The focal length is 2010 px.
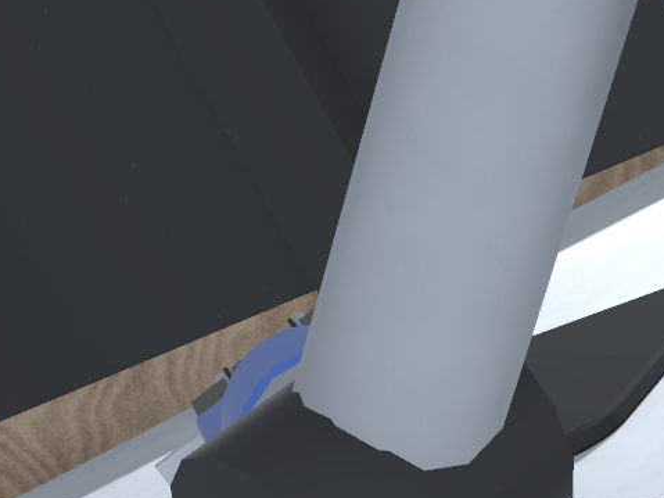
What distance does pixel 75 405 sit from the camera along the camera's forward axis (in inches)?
55.64

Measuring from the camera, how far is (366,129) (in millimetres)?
555

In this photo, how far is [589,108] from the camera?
1.757ft

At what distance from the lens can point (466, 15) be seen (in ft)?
1.705

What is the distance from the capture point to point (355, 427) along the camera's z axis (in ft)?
1.831

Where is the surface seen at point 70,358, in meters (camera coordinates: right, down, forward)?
(-0.139, 0.058, 1.069)

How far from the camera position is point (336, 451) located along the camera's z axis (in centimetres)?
55.5

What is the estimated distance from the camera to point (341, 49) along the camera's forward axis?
2.947 feet

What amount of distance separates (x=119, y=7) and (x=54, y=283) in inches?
6.72

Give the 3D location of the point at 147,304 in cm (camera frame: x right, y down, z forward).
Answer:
(-9.4, 2.8, 102.4)

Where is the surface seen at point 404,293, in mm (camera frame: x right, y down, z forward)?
(20, 12, 543)

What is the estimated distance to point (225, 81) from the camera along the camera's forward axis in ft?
2.970

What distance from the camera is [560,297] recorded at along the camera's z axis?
1113 mm
